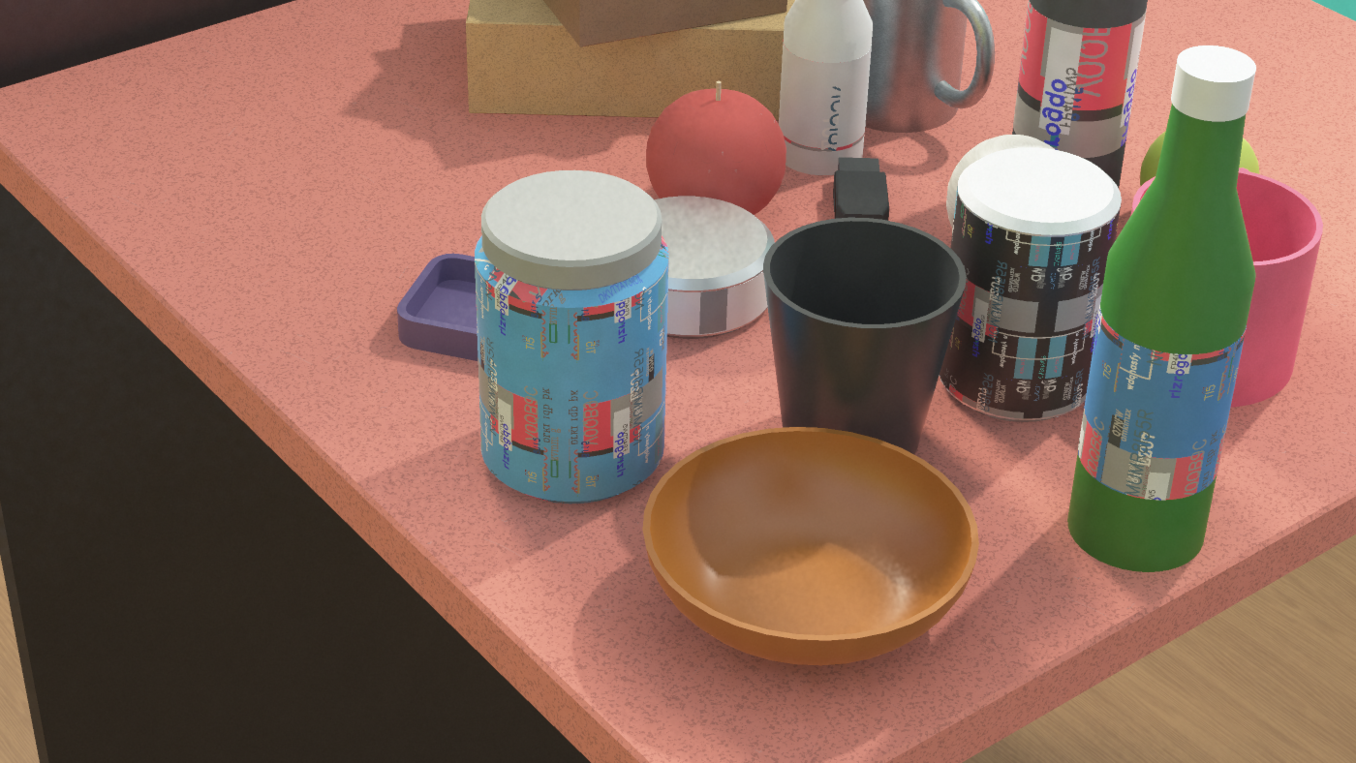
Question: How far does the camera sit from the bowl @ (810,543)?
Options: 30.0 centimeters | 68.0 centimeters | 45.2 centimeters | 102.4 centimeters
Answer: 102.4 centimeters

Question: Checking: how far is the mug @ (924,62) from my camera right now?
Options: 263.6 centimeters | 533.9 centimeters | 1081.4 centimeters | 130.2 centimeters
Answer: 130.2 centimeters

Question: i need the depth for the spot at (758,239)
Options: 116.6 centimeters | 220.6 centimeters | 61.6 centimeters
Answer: 116.6 centimeters

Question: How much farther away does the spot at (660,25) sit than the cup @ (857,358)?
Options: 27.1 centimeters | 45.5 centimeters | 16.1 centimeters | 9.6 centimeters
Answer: 27.1 centimeters

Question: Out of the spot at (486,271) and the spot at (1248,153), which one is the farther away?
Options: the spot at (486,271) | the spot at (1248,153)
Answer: the spot at (1248,153)

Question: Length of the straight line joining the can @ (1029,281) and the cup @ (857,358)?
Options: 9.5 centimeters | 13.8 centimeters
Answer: 9.5 centimeters

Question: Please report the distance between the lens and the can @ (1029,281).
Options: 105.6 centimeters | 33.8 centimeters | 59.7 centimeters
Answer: 105.6 centimeters

